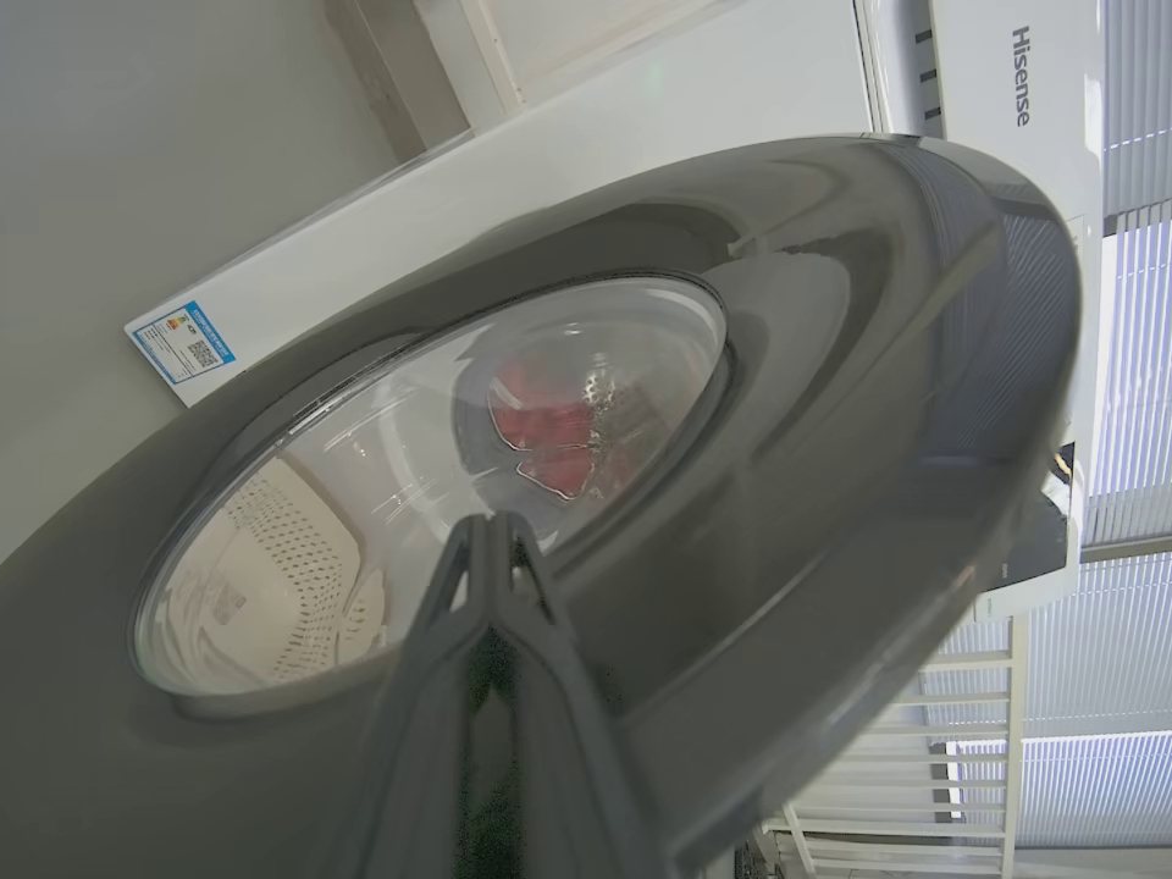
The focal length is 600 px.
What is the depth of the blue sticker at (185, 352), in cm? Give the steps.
Physical size: about 6.7 cm
Opposite edges: (166, 313), (197, 376)
Size in pixels = sqrt((197 - 166)^2 + (376 - 313)^2) = 70 px
Distance from the camera = focal length * physical size / size in pixels = 600 * 6.7 / 70 = 57.4 cm
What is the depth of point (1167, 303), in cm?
104.1
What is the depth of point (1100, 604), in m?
1.439
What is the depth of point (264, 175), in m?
0.839
